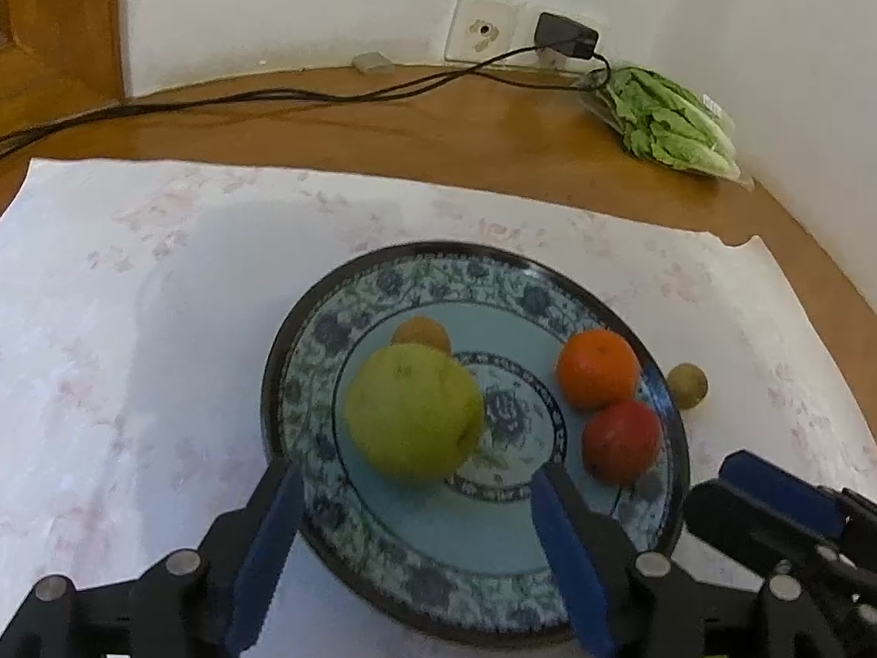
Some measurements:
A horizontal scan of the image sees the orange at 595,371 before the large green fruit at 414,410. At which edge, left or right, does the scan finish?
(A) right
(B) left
(B) left
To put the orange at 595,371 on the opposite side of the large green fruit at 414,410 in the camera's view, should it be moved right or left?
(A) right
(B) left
(B) left
